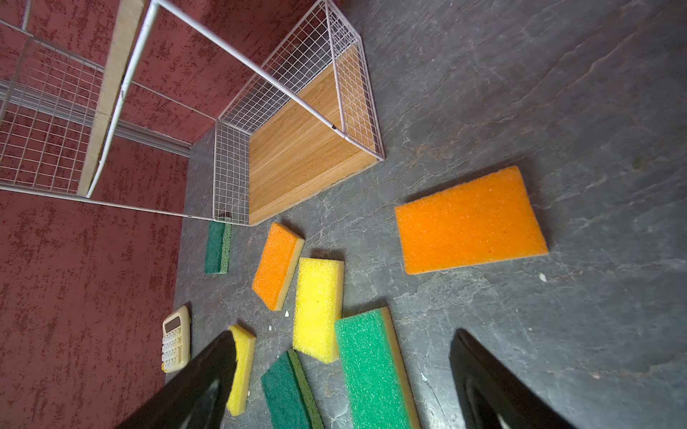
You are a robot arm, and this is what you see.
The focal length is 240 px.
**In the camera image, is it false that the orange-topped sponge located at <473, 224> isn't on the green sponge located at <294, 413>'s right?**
yes

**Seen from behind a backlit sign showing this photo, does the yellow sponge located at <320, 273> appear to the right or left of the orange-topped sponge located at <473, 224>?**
right

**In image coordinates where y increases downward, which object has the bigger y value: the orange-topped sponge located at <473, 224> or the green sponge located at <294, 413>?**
the green sponge

